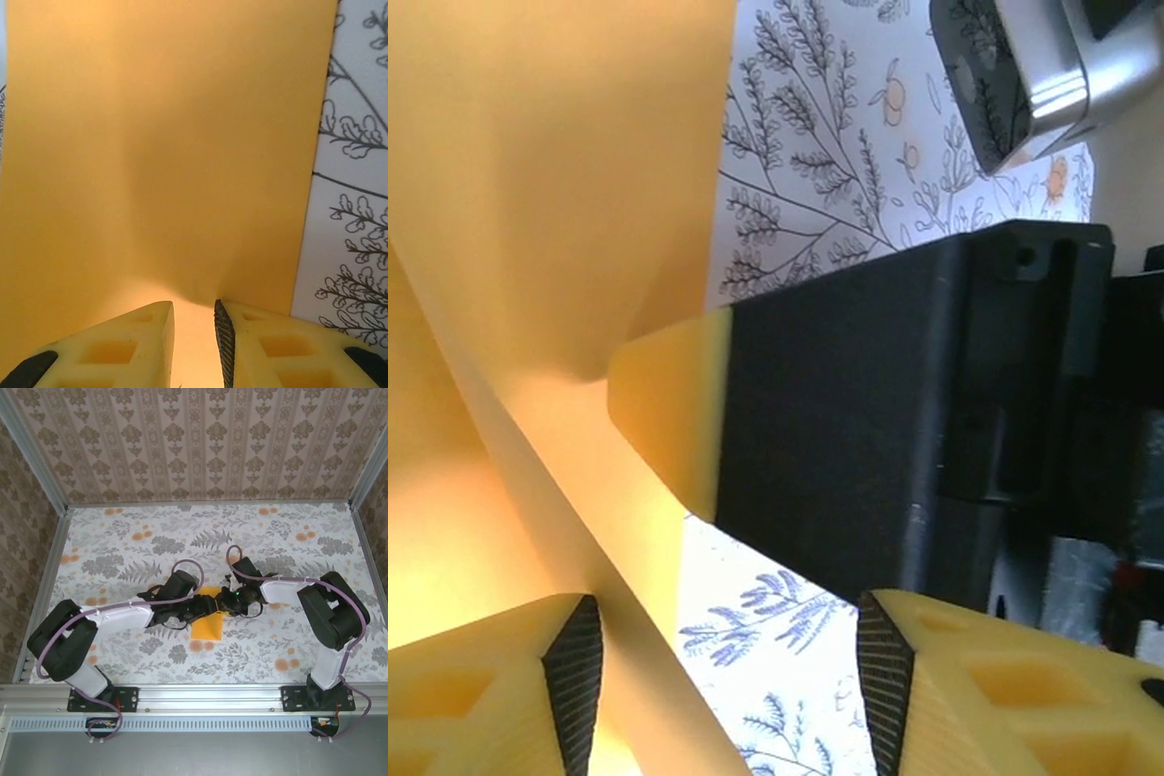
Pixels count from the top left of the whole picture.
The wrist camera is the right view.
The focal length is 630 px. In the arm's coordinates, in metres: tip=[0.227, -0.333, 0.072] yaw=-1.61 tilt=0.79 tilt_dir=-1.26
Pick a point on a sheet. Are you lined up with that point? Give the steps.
Sheet: pixel (483, 210)
Where the gripper would land if it went straight down: (575, 531)
Gap right in the image ≈ -0.007 m
Gap up in the image ≈ 0.063 m
Image right, in the arm's axes = (cos(yaw), sin(yaw)) = (cos(-1.61), sin(-1.61)) = (-0.039, -0.999)
Image up, in the arm's axes = (-sin(yaw), cos(yaw)) = (0.999, -0.039)
Move = gap right * image right + gap up * image up = -0.007 * (-0.039, -0.999) + 0.063 * (0.999, -0.039) = (0.063, 0.005) m
Target = tip + move = (0.227, -0.333) + (0.063, 0.005) = (0.290, -0.328) m
Distance to move = sqrt(0.063^2 + 0.005^2) = 0.063 m
Lined up (within 0.02 m)? 0.063 >= 0.02, so no
